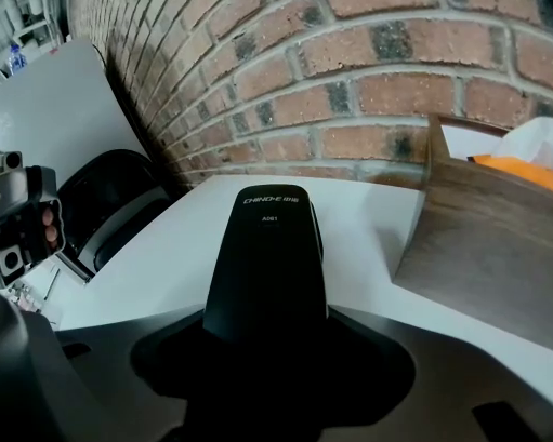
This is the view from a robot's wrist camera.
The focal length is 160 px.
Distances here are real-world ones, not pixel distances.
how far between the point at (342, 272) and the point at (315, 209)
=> 3.9 inches
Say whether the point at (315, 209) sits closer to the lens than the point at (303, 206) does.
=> no
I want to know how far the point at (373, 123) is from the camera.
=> 6.7 inches
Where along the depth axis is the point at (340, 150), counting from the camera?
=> 8.7 inches
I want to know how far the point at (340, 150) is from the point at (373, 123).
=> 2.4 inches
